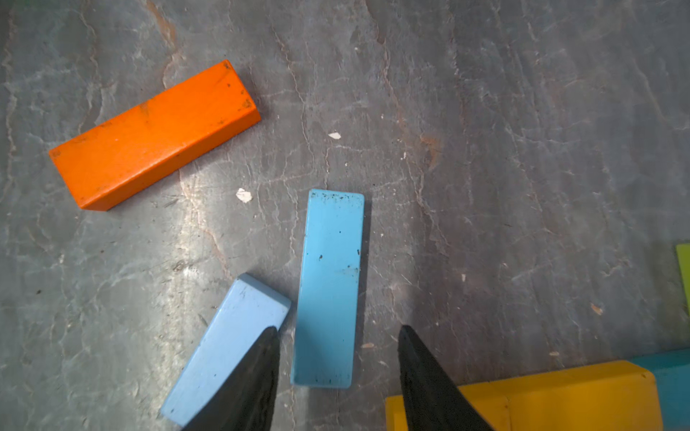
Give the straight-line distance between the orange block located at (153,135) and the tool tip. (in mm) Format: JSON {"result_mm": 123}
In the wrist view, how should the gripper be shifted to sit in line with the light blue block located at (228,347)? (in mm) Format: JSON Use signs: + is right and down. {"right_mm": -51, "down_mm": 13}
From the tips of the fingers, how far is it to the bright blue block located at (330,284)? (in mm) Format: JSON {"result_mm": 28}
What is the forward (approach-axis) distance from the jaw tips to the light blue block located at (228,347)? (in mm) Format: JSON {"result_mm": 8}
